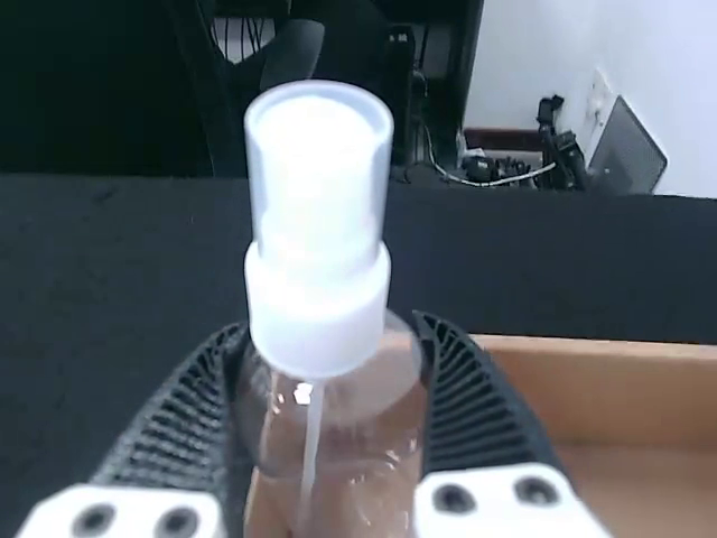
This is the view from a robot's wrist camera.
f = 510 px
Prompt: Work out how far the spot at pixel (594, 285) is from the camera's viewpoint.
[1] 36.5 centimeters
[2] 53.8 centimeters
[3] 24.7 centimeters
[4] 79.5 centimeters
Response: 3

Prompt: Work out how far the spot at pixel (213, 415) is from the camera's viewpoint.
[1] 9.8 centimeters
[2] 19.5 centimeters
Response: 1

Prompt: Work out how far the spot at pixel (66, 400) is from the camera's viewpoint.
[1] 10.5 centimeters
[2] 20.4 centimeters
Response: 2

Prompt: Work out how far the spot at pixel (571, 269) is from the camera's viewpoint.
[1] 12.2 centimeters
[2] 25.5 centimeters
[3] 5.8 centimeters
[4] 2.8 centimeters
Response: 2

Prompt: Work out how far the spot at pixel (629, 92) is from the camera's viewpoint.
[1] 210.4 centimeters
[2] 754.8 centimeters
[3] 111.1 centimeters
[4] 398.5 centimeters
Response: 3

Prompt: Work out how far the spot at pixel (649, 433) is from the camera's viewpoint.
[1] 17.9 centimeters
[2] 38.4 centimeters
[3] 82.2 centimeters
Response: 1

